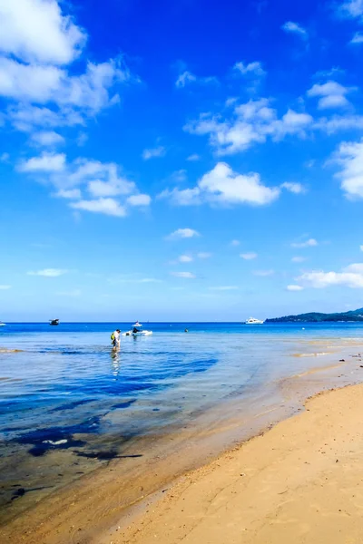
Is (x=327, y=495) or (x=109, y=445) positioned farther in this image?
(x=109, y=445)

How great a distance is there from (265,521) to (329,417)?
8.06 m

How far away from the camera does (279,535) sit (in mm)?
5836

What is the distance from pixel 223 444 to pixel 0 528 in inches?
247

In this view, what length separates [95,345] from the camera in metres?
56.4

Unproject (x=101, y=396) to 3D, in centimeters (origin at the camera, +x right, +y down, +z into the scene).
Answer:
(-402, 624, 1809)

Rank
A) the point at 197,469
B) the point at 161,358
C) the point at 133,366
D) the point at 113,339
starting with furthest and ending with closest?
the point at 113,339 → the point at 161,358 → the point at 133,366 → the point at 197,469

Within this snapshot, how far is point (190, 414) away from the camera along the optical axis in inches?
569

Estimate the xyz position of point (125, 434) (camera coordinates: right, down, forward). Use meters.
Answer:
(-1.84, 5.37, 11.93)

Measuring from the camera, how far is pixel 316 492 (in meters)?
7.23

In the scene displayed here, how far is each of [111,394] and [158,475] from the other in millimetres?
10352

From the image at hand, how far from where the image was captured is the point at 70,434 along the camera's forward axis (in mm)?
11836

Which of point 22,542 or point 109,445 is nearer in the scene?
point 22,542

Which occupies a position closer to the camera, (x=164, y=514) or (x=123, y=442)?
(x=164, y=514)

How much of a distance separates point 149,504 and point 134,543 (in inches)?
57.6

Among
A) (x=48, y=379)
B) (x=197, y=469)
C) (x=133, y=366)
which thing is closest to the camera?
(x=197, y=469)

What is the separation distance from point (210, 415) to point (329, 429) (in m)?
4.50

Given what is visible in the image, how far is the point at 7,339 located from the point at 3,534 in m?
77.8

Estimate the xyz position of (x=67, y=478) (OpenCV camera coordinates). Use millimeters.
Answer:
(-2704, 4901, 8586)

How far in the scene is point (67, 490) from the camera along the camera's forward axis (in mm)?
7941

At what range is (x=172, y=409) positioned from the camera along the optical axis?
1542cm

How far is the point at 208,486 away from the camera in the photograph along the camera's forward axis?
25.6 ft

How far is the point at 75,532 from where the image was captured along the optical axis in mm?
6367
